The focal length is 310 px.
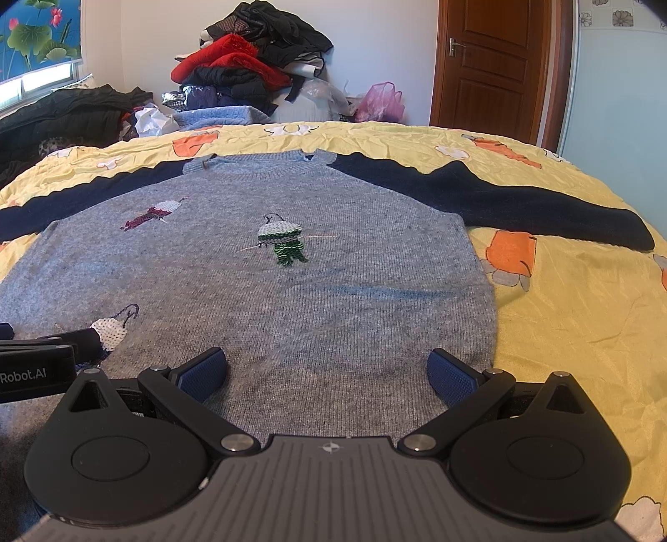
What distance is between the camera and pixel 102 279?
0.186 m

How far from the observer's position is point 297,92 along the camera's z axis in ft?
5.180

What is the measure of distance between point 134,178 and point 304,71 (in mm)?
1620

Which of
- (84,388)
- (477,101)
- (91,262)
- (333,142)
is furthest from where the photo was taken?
(477,101)

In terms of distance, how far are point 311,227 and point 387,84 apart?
6.145 ft

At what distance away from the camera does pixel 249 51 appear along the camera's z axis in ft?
4.329

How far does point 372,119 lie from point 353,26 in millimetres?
783

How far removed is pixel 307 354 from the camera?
0.475 ft

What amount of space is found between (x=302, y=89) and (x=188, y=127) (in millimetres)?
1168

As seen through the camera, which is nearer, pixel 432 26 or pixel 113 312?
pixel 113 312

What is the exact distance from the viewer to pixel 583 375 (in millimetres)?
125

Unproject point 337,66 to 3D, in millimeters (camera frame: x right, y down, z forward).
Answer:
(55, -1505, 1829)

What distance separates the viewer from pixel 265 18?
131.1 cm

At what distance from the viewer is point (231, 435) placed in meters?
0.058

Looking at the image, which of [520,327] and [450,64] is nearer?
[520,327]

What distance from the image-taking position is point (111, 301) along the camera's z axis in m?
0.169

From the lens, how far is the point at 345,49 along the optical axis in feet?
5.716

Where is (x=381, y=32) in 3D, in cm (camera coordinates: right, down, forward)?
(36.1, -171.4, 163.2)

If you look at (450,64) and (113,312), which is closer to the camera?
(113,312)

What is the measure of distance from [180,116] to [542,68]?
242.4 centimetres

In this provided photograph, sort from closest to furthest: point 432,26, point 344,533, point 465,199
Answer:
point 344,533
point 465,199
point 432,26

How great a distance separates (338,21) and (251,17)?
2.198 ft

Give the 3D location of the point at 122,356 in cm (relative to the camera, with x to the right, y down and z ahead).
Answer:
(-11.1, 4.2, 13.7)
